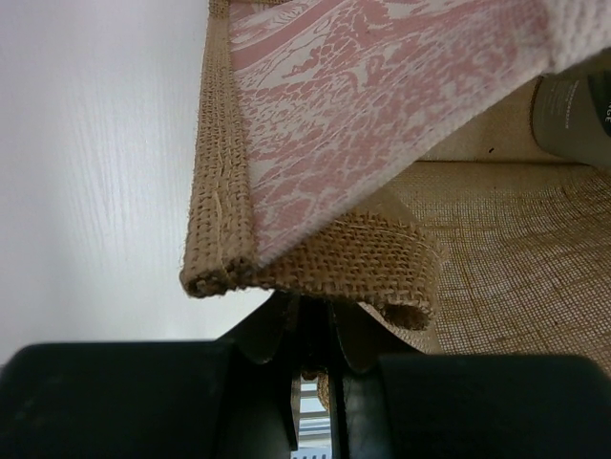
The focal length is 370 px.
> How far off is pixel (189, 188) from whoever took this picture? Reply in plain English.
Close to 30.3 centimeters.
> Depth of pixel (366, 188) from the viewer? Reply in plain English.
Maybe 7.6 centimeters.
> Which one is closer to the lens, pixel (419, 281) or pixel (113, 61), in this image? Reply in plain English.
Looks like pixel (419, 281).
